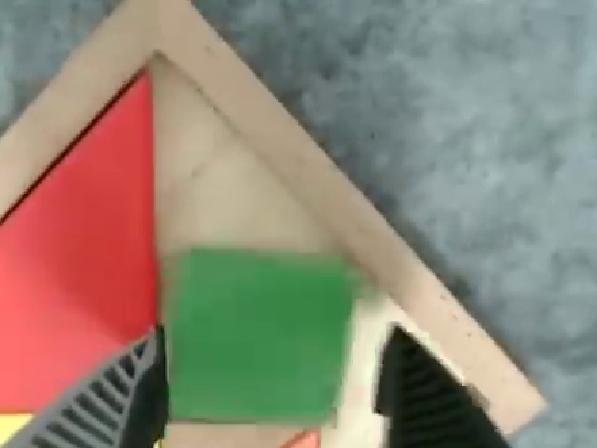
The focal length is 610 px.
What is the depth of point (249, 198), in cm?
12.2
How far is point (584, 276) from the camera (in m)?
0.13
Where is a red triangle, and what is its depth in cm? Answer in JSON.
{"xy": [58, 290], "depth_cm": 12.6}
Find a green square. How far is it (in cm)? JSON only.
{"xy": [256, 324], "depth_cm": 12.3}
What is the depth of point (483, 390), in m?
0.13
